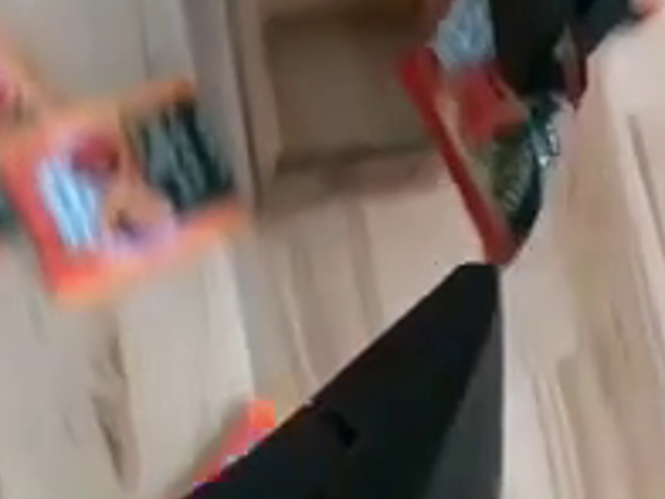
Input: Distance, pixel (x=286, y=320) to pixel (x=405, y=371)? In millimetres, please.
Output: 358 mm.
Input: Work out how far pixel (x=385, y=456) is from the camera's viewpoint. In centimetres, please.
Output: 6.9 cm.
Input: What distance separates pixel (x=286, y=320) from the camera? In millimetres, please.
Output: 438 mm.
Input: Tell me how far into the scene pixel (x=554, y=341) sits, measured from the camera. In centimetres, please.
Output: 44.7 cm.
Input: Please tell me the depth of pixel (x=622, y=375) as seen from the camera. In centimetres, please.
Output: 44.8 cm.
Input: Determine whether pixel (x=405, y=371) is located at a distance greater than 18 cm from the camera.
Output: No.
